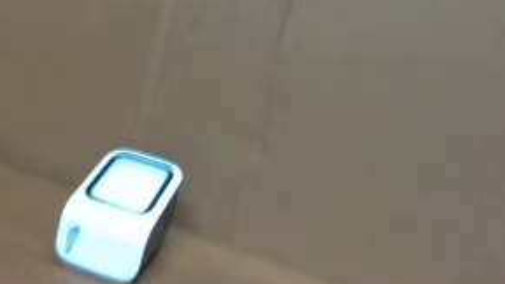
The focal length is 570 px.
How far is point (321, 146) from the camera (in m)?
0.613
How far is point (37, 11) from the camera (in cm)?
72.5
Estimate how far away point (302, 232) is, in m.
0.641
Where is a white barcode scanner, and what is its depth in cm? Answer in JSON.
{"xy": [116, 214], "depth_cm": 54.5}
